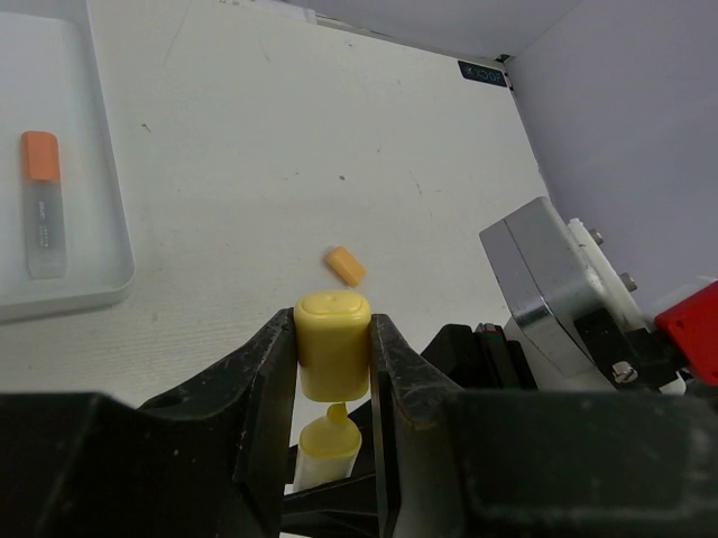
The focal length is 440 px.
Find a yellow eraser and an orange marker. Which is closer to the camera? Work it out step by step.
Yellow eraser: pixel (340, 258), depth ≈ 44.6 cm
Orange marker: pixel (43, 218), depth ≈ 32.8 cm
Comparison: 32.8 < 44.6
Closer: orange marker
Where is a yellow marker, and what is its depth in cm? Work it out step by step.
Location: (330, 442)
Endpoints: (298, 444), (357, 452)
Apparent size = √((357 − 298)² + (452 − 444)²) = 60 px
Actual size ≈ 2.2 cm
Depth = focal length × actual size / apparent size = 440 × 2.2 / 60 = 16.1 cm
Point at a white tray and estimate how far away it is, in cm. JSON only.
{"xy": [51, 90], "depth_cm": 36.8}
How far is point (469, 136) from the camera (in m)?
0.645
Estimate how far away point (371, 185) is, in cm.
52.1
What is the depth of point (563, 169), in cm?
74.1
